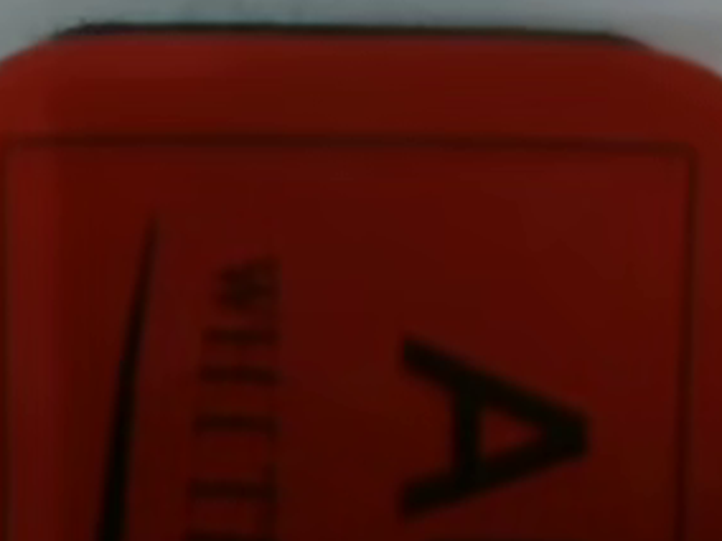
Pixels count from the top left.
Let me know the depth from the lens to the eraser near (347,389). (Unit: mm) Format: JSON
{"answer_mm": 90}
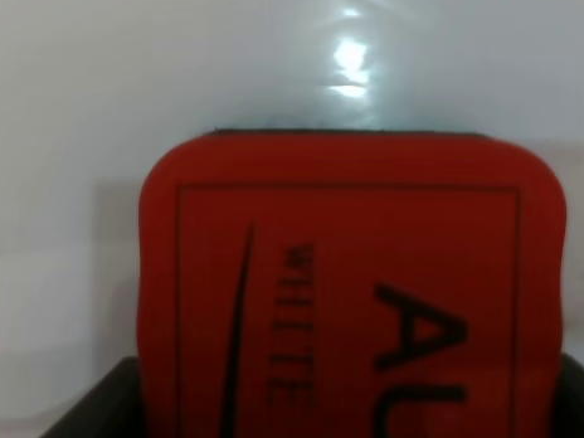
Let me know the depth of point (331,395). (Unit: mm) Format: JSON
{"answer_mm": 91}
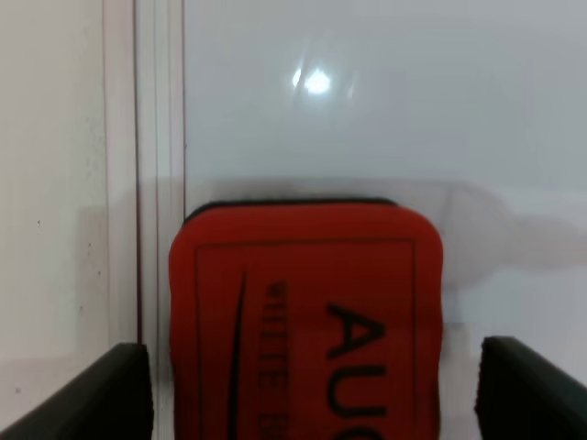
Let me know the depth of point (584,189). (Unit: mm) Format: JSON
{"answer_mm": 130}
